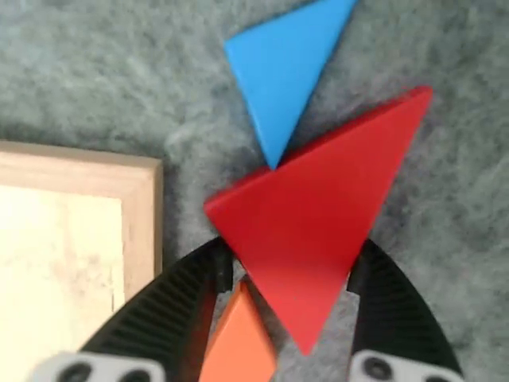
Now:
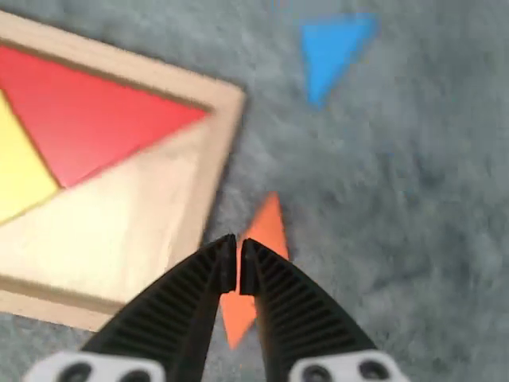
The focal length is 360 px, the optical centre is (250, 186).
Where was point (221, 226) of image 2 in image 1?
hidden
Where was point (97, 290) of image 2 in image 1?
out of view
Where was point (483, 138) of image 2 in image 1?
out of view
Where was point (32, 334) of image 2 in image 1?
out of view
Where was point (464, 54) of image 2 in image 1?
out of view
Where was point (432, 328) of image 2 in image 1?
out of view
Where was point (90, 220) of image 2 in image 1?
[32, 335]
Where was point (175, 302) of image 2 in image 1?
on the gripper
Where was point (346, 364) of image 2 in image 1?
on the gripper
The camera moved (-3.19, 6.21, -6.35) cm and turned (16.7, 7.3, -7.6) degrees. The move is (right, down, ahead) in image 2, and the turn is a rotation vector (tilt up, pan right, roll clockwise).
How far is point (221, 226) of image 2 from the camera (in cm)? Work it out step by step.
In image 1: hidden, so can't triangulate
Estimated depth ~ 17.4 cm
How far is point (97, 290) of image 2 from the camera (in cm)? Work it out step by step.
In image 1: out of view, so can't triangulate
Estimated depth ~ 17.1 cm
